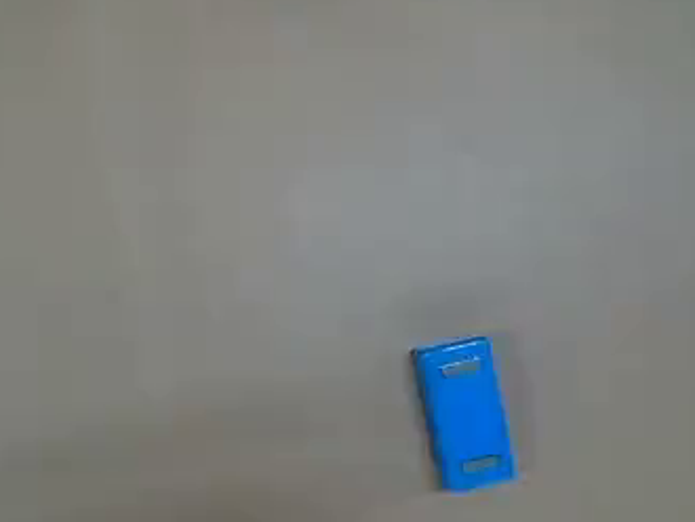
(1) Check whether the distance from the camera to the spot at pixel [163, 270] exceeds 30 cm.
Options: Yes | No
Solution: Yes
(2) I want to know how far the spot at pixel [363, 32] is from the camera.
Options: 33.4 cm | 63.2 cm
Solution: 63.2 cm
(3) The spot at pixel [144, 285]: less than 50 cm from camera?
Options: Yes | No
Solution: No
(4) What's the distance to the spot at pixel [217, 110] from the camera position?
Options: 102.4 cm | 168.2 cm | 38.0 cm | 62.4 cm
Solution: 62.4 cm
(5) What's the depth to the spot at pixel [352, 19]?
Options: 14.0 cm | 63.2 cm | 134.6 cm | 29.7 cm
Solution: 63.2 cm
